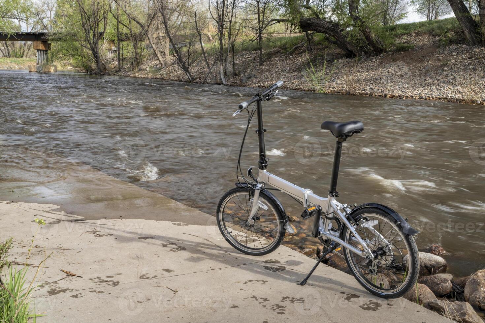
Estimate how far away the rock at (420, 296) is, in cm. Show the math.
Edges: (410, 290), (427, 307)
Real size ≈ 19.3 cm
Size in the image = sqrt((427 - 410)^2 + (307 - 290)^2) = 24 px
Focal length ≈ 410 px
Depth = focal length * real size / size in the image = 410 * 19.3 / 24 = 329.7 cm
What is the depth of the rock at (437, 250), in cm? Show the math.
Edges: (427, 247), (448, 254)
Real size ≈ 22.2 cm
Size in the image = sqrt((448 - 427)^2 + (254 - 247)^2) = 22 px
Depth = focal length * real size / size in the image = 410 * 22.2 / 22 = 413.7 cm
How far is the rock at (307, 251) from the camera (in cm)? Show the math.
Edges: (299, 251), (316, 252)
Real size ≈ 18.1 cm
Size in the image = sqrt((316 - 299)^2 + (252 - 251)^2) = 17 px
Depth = focal length * real size / size in the image = 410 * 18.1 / 17 = 436.5 cm
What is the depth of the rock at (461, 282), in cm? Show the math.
Edges: (469, 276), (462, 288)
Real size ≈ 12.3 cm
Size in the image = sqrt((469 - 462)^2 + (288 - 276)^2) = 14 px
Depth = focal length * real size / size in the image = 410 * 12.3 / 14 = 360.2 cm
